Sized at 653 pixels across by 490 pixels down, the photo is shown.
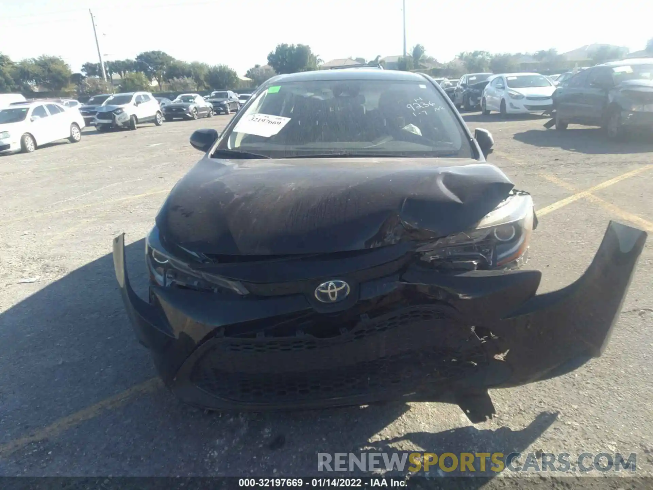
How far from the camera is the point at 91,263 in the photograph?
202 inches

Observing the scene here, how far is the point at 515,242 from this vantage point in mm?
2408

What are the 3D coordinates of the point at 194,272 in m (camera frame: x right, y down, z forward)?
(-0.57, 0.12, 2.21)

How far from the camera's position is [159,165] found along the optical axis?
1140 centimetres

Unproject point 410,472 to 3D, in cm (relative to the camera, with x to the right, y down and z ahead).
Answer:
(38, 103, 231)

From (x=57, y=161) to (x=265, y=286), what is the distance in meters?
13.7

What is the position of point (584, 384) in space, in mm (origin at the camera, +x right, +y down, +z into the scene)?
(1469, 792, 2900)

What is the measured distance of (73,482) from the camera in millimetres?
2320

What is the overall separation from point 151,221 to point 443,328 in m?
5.13

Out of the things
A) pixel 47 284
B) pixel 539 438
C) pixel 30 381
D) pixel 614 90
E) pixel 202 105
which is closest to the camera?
pixel 539 438

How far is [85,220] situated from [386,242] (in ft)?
19.1

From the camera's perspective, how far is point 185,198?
2570 mm

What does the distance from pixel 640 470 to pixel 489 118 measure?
59.8 feet

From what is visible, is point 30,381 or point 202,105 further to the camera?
point 202,105

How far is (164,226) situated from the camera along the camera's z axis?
2412mm

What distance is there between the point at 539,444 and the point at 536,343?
0.66 meters

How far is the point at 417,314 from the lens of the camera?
2.10 metres

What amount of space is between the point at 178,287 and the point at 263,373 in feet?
1.83

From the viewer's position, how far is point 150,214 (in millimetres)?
6809

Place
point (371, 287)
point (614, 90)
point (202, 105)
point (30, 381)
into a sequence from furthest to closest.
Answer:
point (202, 105), point (614, 90), point (30, 381), point (371, 287)

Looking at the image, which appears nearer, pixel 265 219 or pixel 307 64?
pixel 265 219

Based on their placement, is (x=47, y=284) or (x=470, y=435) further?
(x=47, y=284)

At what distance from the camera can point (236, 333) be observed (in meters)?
2.11
